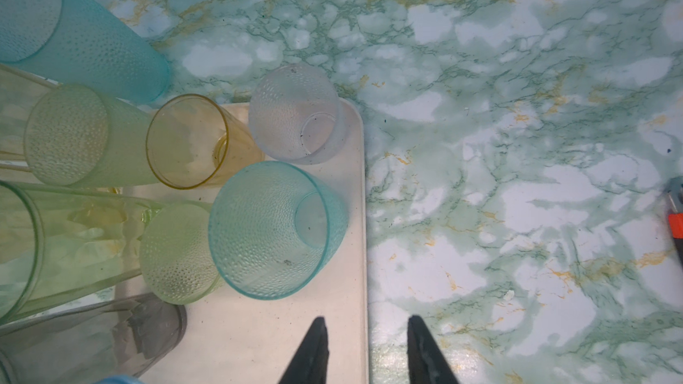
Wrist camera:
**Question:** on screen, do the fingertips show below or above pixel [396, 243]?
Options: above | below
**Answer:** below

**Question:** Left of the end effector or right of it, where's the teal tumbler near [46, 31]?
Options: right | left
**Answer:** left

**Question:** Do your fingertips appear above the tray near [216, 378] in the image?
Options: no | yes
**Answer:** yes

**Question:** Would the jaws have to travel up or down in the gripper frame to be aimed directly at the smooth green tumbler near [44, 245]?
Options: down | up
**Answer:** down

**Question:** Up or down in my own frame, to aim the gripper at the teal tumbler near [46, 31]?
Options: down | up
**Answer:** up

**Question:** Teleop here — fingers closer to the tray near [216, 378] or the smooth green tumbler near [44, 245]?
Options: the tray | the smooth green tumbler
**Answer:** the smooth green tumbler

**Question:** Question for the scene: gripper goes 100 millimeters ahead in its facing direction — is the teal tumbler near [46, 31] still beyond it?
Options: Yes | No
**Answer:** Yes

